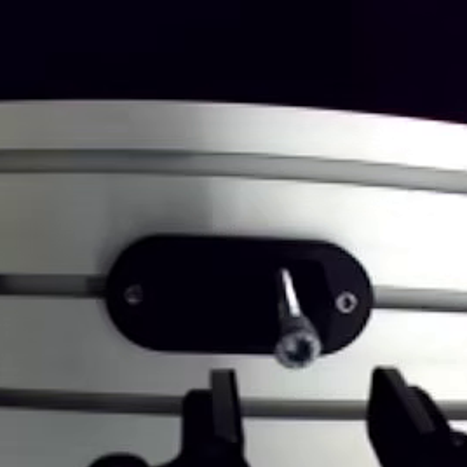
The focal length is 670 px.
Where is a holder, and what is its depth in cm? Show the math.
Pixel: (203, 297)
Edges: (103, 286), (372, 310)
Size in pixels = sqrt((372 - 103)^2 + (310 - 286)^2) = 270 px
Actual size: about 10.5 cm
Distance from the camera = focal length * actual size / size in pixels = 670 * 10.5 / 270 = 26.1 cm
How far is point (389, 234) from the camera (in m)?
0.258
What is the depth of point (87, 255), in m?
0.262
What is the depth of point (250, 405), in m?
0.286
